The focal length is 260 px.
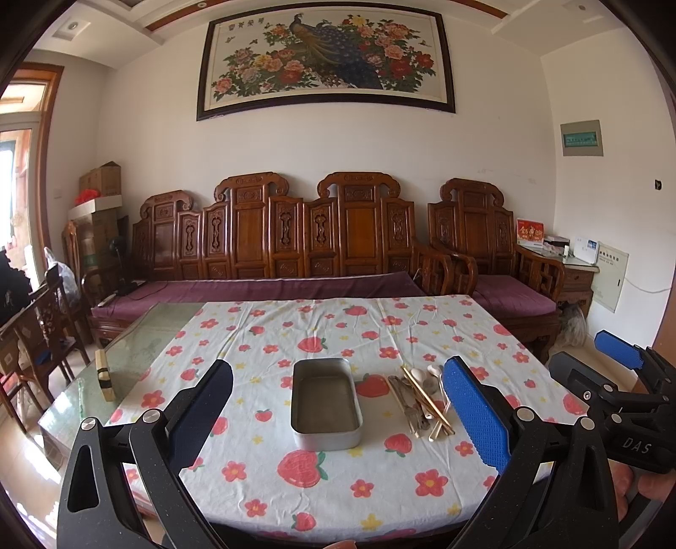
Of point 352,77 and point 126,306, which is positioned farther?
point 352,77

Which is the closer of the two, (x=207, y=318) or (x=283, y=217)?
(x=207, y=318)

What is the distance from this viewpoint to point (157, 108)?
51.12 inches

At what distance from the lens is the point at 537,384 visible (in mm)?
472

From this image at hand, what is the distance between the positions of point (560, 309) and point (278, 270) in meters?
1.784

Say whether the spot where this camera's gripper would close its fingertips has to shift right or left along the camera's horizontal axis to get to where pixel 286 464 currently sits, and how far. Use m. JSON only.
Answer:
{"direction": "left", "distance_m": 0.086}

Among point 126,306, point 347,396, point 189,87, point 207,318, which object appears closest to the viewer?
point 347,396

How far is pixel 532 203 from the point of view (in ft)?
5.090

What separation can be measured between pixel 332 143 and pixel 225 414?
1.582m

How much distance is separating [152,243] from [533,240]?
113.61 inches

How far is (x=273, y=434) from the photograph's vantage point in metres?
0.418

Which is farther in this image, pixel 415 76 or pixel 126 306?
pixel 415 76

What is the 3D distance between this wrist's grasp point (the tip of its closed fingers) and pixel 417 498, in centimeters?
34.6

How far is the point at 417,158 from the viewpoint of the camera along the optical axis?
1510mm

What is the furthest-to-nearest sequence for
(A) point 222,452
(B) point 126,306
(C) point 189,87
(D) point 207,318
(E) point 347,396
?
(C) point 189,87, (B) point 126,306, (D) point 207,318, (E) point 347,396, (A) point 222,452

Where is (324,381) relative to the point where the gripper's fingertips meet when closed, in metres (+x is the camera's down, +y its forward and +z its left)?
(0.178, 0.430, 0.029)

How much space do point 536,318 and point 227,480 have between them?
146.7 cm

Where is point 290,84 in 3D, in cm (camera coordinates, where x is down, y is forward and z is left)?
(-134.3, 131.5, 30.9)

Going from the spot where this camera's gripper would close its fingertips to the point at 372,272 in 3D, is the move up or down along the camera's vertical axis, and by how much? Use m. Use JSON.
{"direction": "up", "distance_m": 0.127}

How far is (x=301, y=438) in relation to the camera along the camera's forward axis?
367mm

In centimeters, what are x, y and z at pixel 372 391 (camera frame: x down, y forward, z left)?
(22.6, 53.0, -7.7)

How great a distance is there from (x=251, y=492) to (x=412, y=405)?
35.4 centimetres

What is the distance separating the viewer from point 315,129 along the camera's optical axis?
145.1cm

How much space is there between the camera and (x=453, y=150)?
4.853 ft

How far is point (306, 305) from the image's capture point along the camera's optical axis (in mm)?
949

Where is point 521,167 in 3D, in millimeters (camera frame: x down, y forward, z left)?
(-924, 1467, -1408)

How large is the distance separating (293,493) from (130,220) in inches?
88.83
